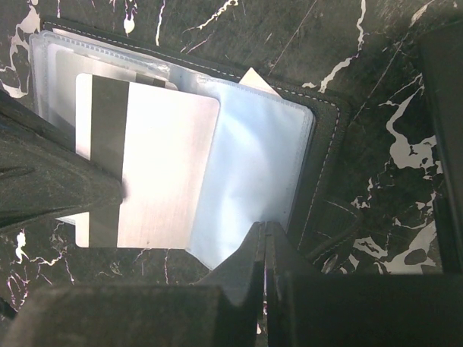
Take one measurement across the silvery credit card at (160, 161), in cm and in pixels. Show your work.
Physical span: about 4.8 cm
Edges: (91, 160), (206, 163)
Apparent span = sqrt((206 - 91)^2 + (163 - 160)^2) = 115 px
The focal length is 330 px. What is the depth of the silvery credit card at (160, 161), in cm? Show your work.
Depth = focal length * physical span / apparent span = 330 * 4.8 / 115 = 13.8 cm
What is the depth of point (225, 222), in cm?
15.9
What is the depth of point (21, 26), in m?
0.172
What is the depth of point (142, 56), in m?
0.148
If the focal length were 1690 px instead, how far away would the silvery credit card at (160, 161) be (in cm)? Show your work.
Depth = focal length * physical span / apparent span = 1690 * 4.8 / 115 = 70.5 cm
